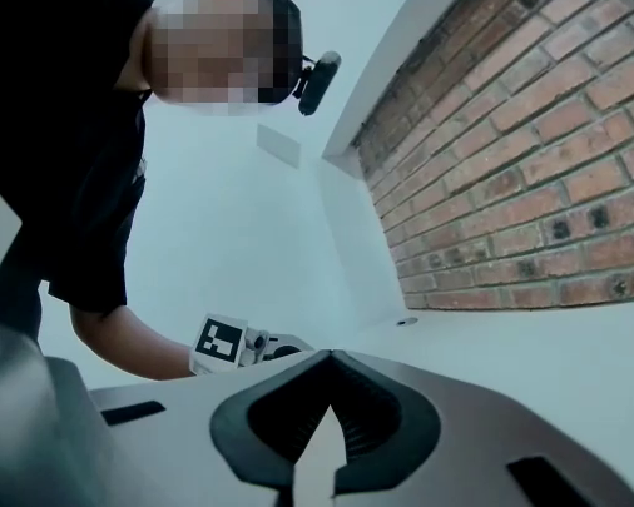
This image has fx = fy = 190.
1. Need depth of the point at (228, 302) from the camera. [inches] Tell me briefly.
Roughly 24.4 inches from the viewpoint.
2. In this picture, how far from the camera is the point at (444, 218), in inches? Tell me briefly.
I'd say 16.8 inches.
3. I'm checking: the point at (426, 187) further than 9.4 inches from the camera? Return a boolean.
true
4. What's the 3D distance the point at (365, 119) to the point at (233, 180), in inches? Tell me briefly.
It comes to 21.7 inches.
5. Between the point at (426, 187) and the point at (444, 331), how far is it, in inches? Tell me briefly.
Best guess: 15.0 inches.
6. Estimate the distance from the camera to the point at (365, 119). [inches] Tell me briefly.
I'd say 22.1 inches.
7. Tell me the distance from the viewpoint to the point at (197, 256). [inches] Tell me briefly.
It's about 25.3 inches away.
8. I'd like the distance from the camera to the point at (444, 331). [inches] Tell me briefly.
It's 14.1 inches away.
